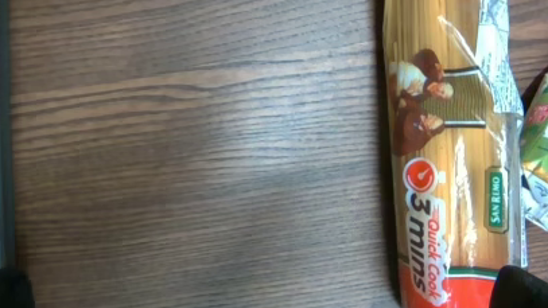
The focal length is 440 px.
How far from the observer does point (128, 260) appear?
0.264m

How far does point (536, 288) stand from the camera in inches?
3.01

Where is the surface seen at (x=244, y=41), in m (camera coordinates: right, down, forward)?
(-0.018, -0.069, 0.263)

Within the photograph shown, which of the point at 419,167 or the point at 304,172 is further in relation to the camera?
the point at 304,172

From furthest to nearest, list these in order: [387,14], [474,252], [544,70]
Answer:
[544,70] > [387,14] > [474,252]

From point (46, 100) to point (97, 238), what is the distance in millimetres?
89

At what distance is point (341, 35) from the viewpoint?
269 mm

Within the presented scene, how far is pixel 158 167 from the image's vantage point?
263 millimetres

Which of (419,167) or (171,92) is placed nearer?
(419,167)

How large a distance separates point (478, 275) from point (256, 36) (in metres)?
0.177

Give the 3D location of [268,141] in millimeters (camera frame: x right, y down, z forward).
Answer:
(-4, -8, 268)

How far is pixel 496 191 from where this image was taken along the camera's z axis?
8.71 inches

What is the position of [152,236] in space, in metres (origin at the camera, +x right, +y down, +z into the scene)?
(-0.074, 0.050, 0.265)

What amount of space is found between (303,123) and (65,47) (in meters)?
0.151

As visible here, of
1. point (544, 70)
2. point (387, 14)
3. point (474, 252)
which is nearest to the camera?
point (474, 252)

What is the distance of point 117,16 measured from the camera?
0.836 feet

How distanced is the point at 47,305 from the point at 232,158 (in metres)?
0.184

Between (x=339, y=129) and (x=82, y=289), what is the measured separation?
0.185m

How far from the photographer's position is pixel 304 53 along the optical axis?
0.877ft

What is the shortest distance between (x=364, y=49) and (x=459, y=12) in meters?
0.064

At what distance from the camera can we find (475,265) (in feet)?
0.734

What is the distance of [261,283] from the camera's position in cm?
27.3

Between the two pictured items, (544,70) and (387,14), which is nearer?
(387,14)
